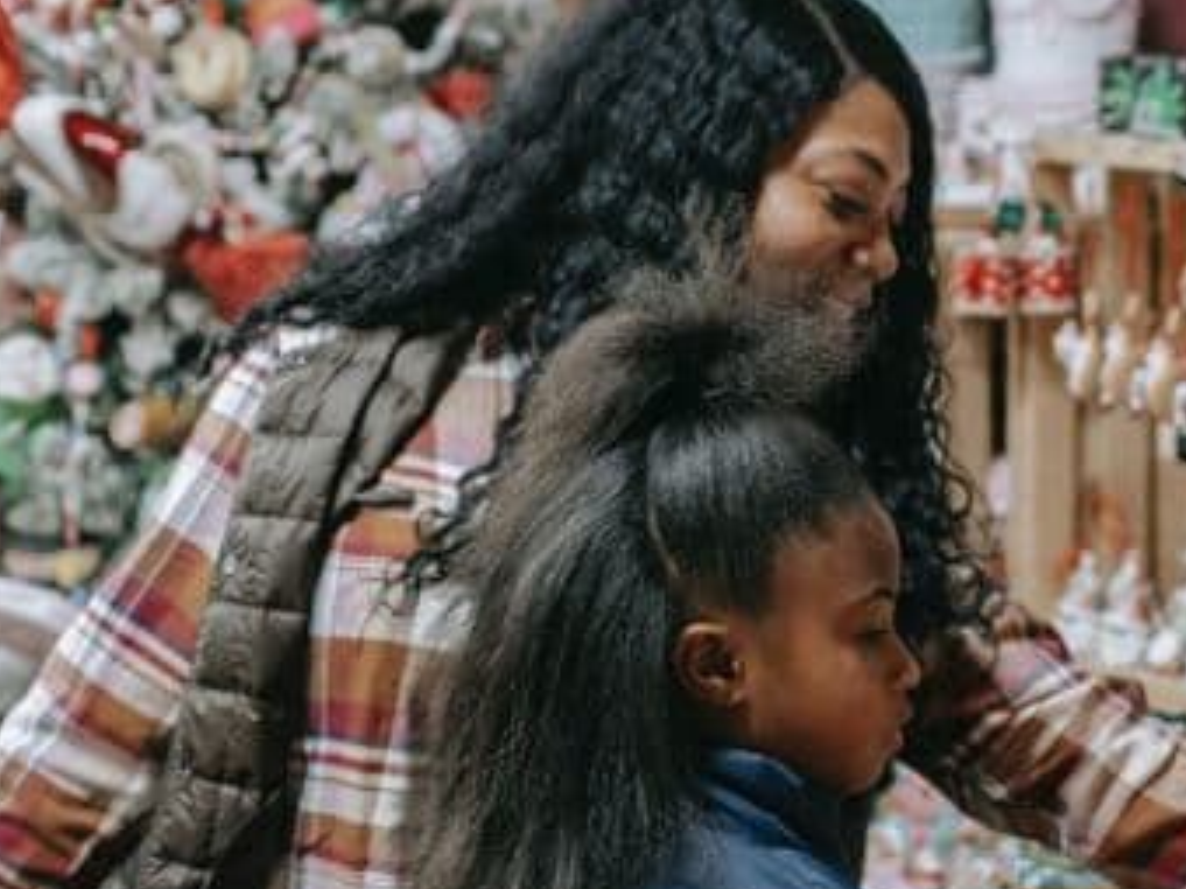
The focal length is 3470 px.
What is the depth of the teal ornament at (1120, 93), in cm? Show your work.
Edges: (1125, 54), (1111, 132)
True size ~ 7.6 cm
Apparent size = sqrt((1125 - 1111)**2 + (132 - 54)**2) = 79 px
Distance = focal length * true size / apparent size = 3470 * 7.6 / 79 = 333.8 cm
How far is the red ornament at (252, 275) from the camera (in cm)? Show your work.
Edges: (179, 257), (308, 257)
True size ~ 13.0 cm
Apparent size = 308 - 179 = 129 px
Distance = focal length * true size / apparent size = 3470 * 13.0 / 129 = 349.7 cm
